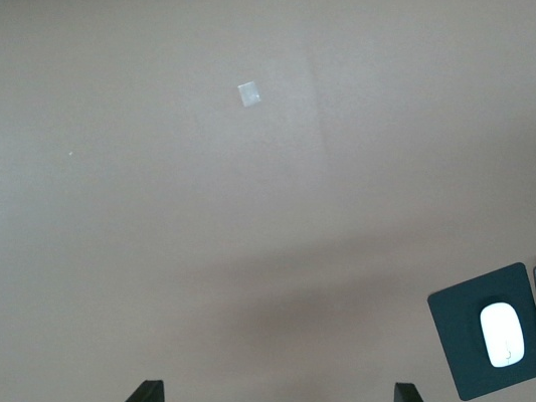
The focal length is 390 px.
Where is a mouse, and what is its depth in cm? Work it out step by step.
Pixel: (499, 319)
Edges: (484, 338), (521, 329)
Apparent span = √((521 − 484)² + (338 − 329)²) = 38 px
Real span ≈ 6.0 cm
Distance = focal length × real span ÷ apparent span = 390 × 6.0 ÷ 38 = 61.6 cm
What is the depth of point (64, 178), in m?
0.583
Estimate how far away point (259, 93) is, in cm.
55.8
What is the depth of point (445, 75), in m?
0.554
